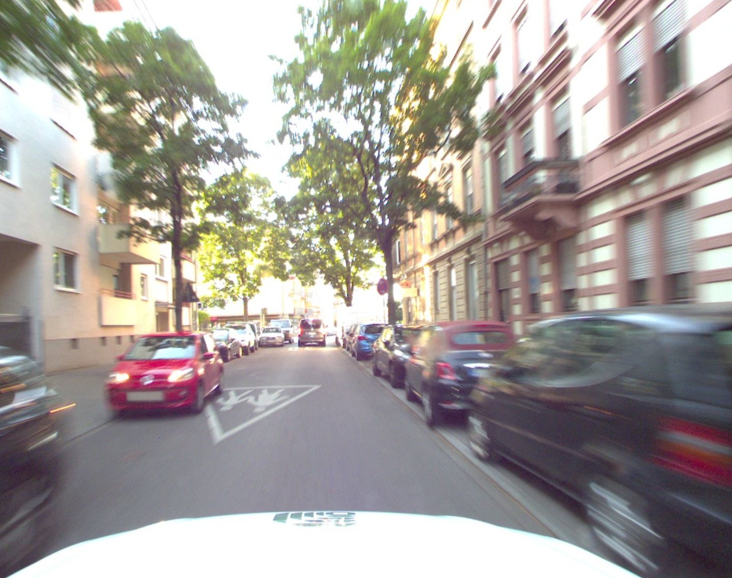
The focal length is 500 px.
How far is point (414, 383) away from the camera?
848 centimetres

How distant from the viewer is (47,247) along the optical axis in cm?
1498

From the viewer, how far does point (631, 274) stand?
11359 mm

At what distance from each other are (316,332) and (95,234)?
16793 millimetres

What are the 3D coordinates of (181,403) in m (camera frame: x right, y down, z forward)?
(-3.15, 1.93, 8.18)

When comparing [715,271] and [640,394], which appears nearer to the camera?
[640,394]

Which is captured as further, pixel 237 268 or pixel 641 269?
pixel 237 268

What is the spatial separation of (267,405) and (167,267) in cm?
2190

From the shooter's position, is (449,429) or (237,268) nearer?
(449,429)

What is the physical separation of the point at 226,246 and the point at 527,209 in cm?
2285

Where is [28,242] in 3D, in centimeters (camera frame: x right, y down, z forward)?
(-1012, -139, 1412)

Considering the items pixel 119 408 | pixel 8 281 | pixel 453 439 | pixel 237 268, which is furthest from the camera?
pixel 237 268

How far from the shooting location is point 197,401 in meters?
8.41

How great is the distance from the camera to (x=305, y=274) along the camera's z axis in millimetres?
34911

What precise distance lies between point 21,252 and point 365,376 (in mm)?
11198

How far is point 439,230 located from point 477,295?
265 inches

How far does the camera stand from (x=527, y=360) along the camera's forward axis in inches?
182

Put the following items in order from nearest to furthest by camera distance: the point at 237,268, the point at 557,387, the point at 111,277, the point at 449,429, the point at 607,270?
the point at 557,387, the point at 449,429, the point at 607,270, the point at 111,277, the point at 237,268

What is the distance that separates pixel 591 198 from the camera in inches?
488

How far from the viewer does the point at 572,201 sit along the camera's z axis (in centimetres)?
1281

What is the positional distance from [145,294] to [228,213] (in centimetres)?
985

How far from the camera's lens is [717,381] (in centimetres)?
309

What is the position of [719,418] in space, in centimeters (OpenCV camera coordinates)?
(180, 67, 280)
